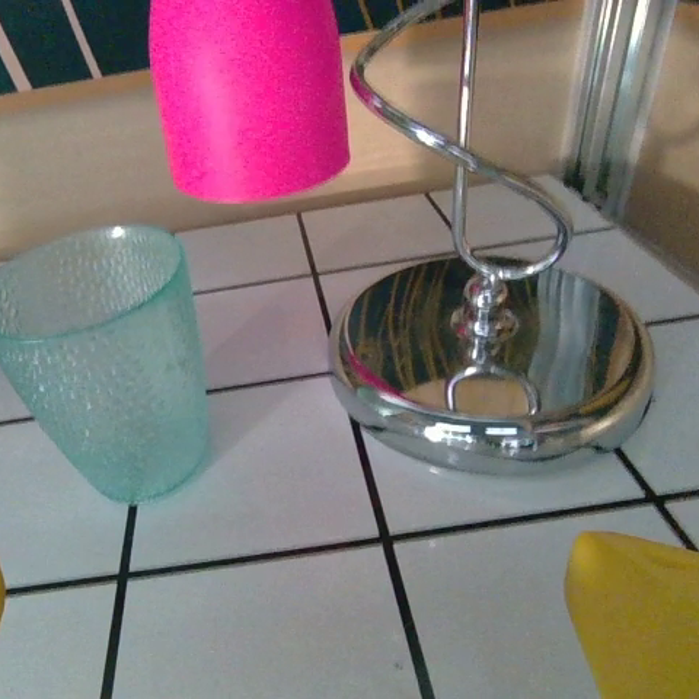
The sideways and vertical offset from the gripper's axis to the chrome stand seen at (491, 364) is 4.0 inches right and 2.0 inches down.
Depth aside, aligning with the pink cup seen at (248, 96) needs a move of 0.4 inches left and 2.5 inches up.
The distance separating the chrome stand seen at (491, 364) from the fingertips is 8.0 inches.
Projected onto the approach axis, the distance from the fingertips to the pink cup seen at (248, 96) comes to 6.8 inches.
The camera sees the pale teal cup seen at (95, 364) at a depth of 7.3 inches.
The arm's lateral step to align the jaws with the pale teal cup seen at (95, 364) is 2.3 inches left.
